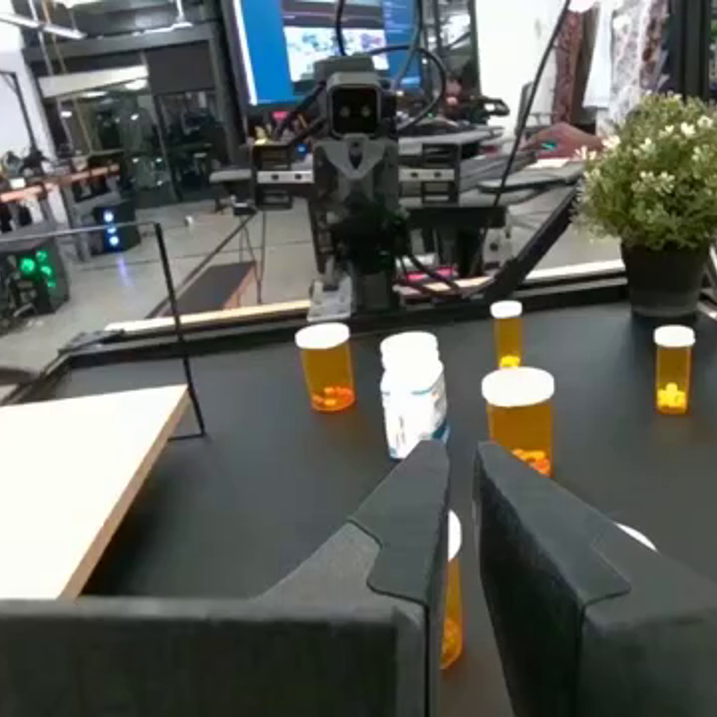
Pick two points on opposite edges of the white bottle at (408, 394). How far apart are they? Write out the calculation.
True span ≈ 4.3 cm
Edge pixels: (384, 398), (445, 390)
Span in the image = √((445 − 384)² + (398 − 390)²) = 62 px
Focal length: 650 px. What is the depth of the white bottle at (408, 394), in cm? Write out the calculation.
Distance from the camera = focal length × true span / span in the image = 650 × 4.3 / 62 = 45.1 cm
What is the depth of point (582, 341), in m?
0.646
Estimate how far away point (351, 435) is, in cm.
51.6
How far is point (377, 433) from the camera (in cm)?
51.4
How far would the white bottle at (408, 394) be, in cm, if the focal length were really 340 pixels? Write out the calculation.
Distance from the camera = focal length × true span / span in the image = 340 × 4.3 / 62 = 23.6 cm
